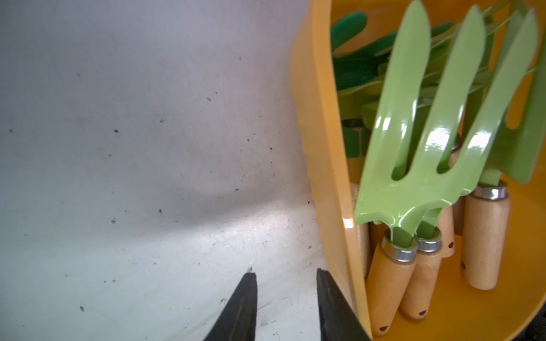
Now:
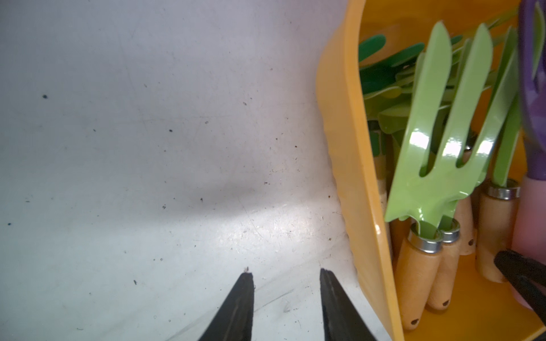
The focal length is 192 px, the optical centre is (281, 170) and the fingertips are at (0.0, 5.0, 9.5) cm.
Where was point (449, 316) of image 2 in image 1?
[426, 325]
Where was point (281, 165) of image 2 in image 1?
[254, 169]
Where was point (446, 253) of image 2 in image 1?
[423, 263]
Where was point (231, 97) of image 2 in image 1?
[192, 90]
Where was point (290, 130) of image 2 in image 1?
[264, 130]
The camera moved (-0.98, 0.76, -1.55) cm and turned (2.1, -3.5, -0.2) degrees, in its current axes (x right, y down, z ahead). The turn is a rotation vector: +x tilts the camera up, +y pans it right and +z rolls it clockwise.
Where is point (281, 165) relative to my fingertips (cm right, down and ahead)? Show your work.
Same point in image 1: (254, 169)
Lens distortion: small
With the camera's turn undone = (254, 169) rotated by (-2.1, 3.5, 0.2) degrees = (266, 176)
Parallax in x = 266 - 281 = -15 px
Pixels from centre = 266 - 281 = -15 px
Depth = (focal length × move right - pixels from centre × move ahead) / parallax = (192 × (-0.98) - (-15) × (-1.55)) / (-15) = (-188.16 - 23.25) / (-15) = -211.41 / (-15) = 14.1 cm
Right of the camera = (x - centre x) × depth / focal length = (281 - 281) × 14.1 / 192 = 0.0 cm
Down from the camera = (y - centre y) × depth / focal length = (165 - 170) × 14.1 / 192 = -0.4 cm
From the fingertips = (right, down, depth) - fingertips = (0.0, -0.4, 14.1) - (0.0, 5.0, 9.5) = (0.0, -5.4, 4.6) cm
Between the fingers? no
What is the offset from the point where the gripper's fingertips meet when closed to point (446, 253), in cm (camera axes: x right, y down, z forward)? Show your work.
Same point in image 1: (423, 263)
Lens distortion: small
With the camera's turn undone = (423, 263) rotated by (-2.1, 3.5, 0.2) degrees = (445, 277)
Parallax in y = 277 - 253 = 24 px
Pixels from centre = 277 - 170 = 107 px
Depth = (focal length × move down - pixels from centre × move ahead) / parallax = (192 × 0.76 - 107 × (-1.55)) / 24 = (145.92 - (-165.85)) / 24 = 311.77 / 24 = 13.0 cm
Right of the camera ≈ 11.2 cm
Down from the camera ≈ 5.3 cm
From the fingertips = (right, down, depth) - fingertips = (11.2, 5.3, 13.0) - (0.0, 5.0, 9.5) = (11.2, 0.3, 3.5) cm
Between the fingers? no
